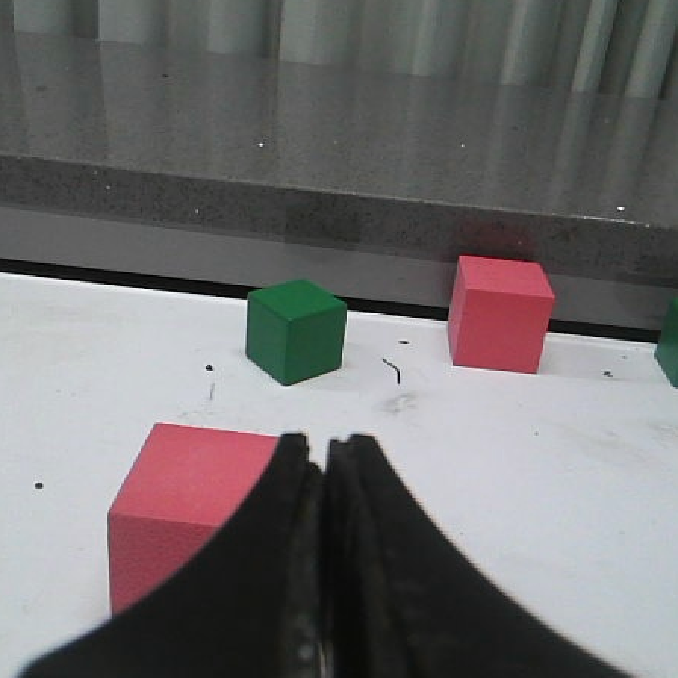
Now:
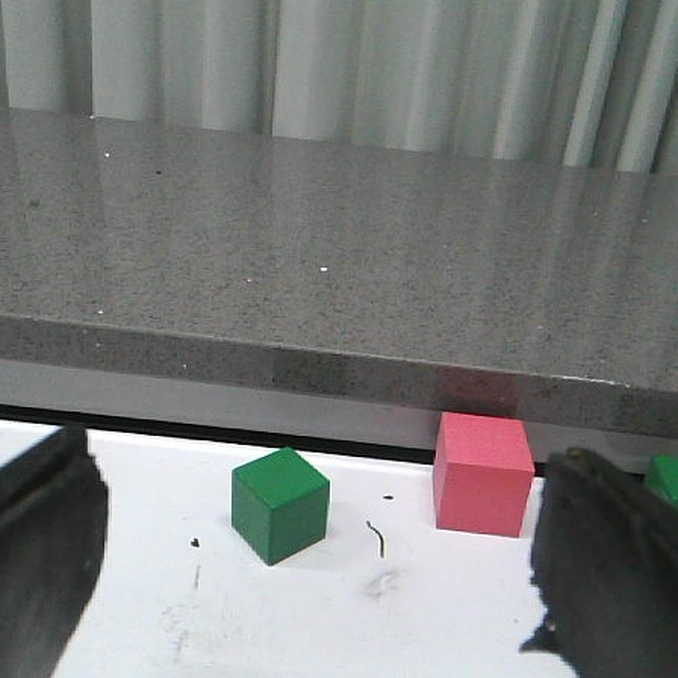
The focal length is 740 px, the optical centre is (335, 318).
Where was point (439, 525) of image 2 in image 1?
[455, 363]
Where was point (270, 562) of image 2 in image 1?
[285, 383]
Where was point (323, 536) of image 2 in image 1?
[338, 367]
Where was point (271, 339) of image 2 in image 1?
[285, 182]
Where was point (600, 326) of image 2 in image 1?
[617, 187]
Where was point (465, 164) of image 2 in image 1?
[473, 86]
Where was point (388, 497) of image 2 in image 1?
[403, 341]
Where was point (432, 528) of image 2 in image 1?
[448, 365]
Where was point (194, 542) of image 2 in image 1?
[208, 367]
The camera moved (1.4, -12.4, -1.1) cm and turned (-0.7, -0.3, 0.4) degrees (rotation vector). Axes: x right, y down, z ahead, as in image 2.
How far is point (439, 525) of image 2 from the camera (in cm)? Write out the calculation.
Same point in image 1: (455, 363)
Lens distortion: small
With the camera's turn undone = (455, 363) rotated by (0.7, 0.3, -0.4) degrees = (459, 353)
Shift in y = 353 - 525 = -172 px
Pixels from centre = 353 - 318 = 35 px
Depth = (focal length * move down - pixels from centre * move ahead) / shift = (740 * (-12.4) - 35 * (-1.1)) / (-172) = (-9176 - (-38.5)) / (-172) = -9137.5 / (-172) = 53.1 cm
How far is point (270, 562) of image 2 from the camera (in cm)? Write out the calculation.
Same point in image 1: (285, 383)
Lens distortion: small
With the camera's turn undone = (285, 383) rotated by (0.7, 0.3, -0.4) degrees = (289, 374)
Shift in y = 374 - 562 = -188 px
Pixels from centre = 374 - 318 = 56 px
Depth = (focal length * move down - pixels from centre * move ahead) / shift = (740 * (-12.4) - 56 * (-1.1)) / (-188) = (-9176 - (-61.6)) / (-188) = -9114.4 / (-188) = 48.5 cm
